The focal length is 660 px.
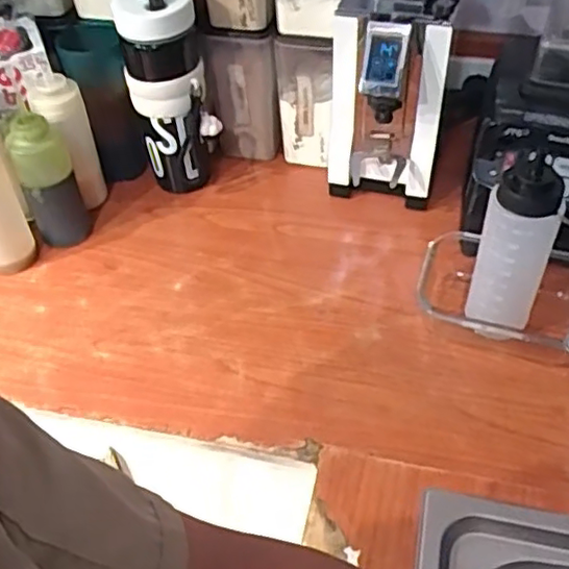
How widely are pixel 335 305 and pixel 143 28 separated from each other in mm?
353

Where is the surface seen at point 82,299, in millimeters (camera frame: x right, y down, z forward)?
(-220, 16, 727)

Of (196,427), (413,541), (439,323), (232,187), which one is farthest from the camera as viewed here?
(232,187)

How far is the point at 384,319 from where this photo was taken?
0.69 m

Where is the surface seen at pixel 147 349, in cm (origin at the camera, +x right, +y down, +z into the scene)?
(-13.9, 6.6, 67.8)

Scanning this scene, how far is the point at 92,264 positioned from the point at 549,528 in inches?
21.24

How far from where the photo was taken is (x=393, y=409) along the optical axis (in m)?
0.62

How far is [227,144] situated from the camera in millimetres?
895

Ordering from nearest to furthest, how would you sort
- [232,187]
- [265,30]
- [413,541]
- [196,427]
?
[413,541], [196,427], [265,30], [232,187]

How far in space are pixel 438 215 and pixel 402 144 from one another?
0.10 metres

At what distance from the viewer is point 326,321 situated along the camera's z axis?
0.70 metres

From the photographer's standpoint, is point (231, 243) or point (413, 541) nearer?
point (413, 541)

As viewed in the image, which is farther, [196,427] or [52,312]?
[52,312]

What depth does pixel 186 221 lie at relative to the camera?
819 mm

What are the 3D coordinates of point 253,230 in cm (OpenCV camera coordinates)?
(-3.7, -6.4, 79.3)

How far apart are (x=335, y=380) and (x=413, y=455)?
10.4 centimetres

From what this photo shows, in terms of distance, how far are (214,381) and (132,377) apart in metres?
0.08

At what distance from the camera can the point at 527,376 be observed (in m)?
0.63

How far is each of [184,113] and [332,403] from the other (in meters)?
0.38

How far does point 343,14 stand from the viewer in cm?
69.3

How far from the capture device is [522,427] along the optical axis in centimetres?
59.8

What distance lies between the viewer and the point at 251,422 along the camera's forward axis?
61.0 cm

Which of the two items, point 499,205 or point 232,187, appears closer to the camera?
point 499,205
